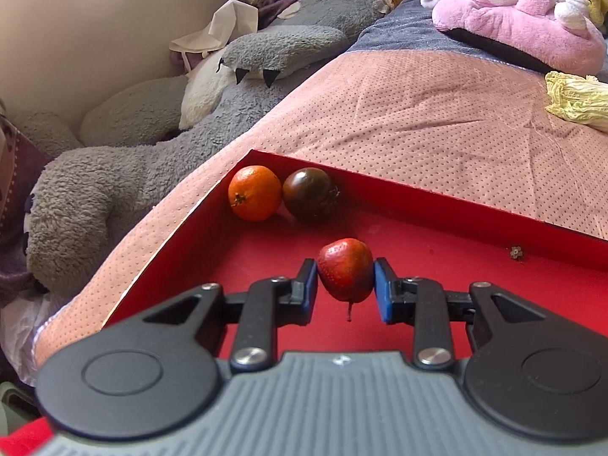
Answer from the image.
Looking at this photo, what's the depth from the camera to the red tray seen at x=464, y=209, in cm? Approximately 21.3 centimeters
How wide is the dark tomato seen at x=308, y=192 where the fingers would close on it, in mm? Approximately 38 millimeters
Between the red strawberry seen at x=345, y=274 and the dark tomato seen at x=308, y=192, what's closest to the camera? The red strawberry
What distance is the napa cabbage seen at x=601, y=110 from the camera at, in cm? Approximately 32.8 centimeters
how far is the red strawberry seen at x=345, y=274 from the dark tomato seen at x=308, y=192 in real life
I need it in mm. Approximately 91 millimeters
